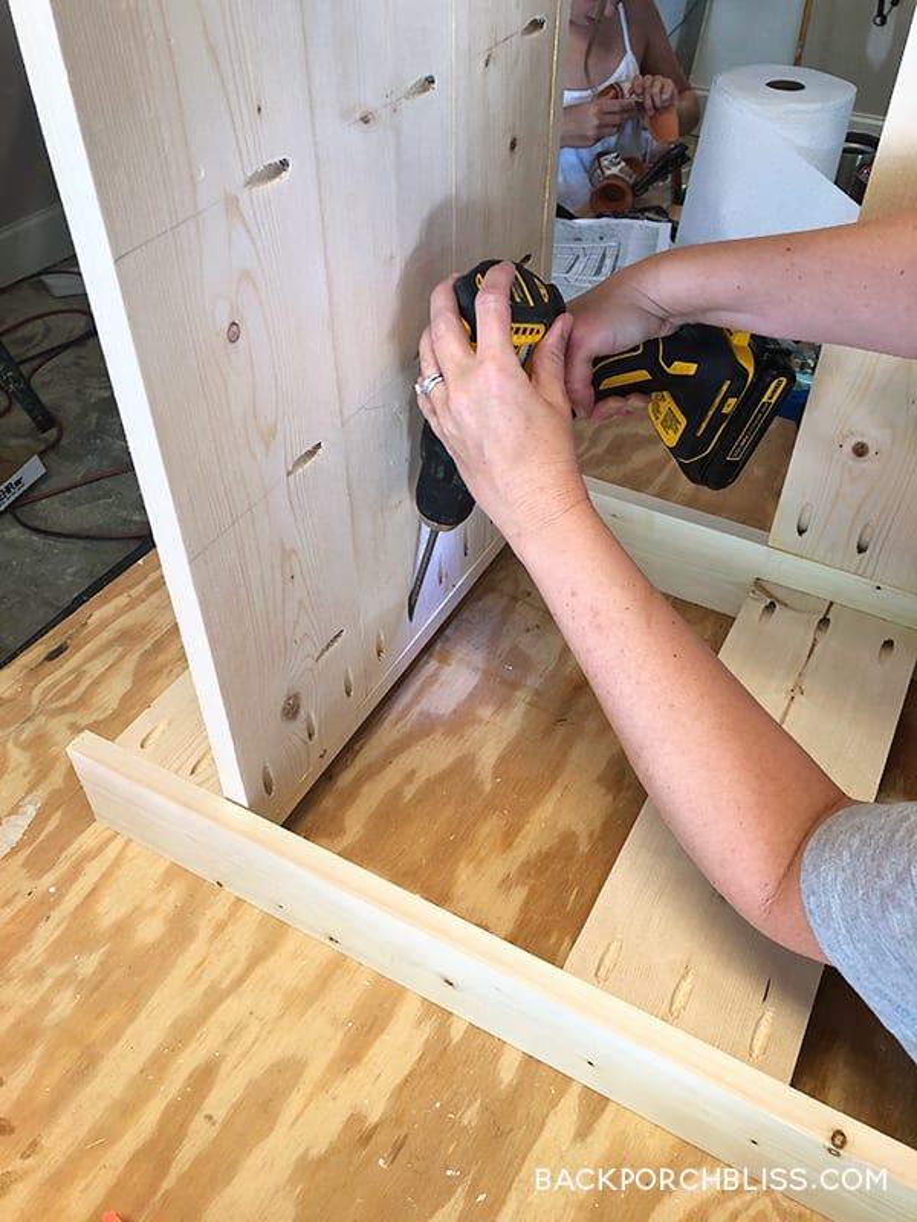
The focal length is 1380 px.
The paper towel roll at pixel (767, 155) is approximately 14.8 centimeters in width.
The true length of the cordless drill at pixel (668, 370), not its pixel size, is 21.3 centimeters.
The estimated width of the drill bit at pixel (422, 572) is 0.5 centimeters.
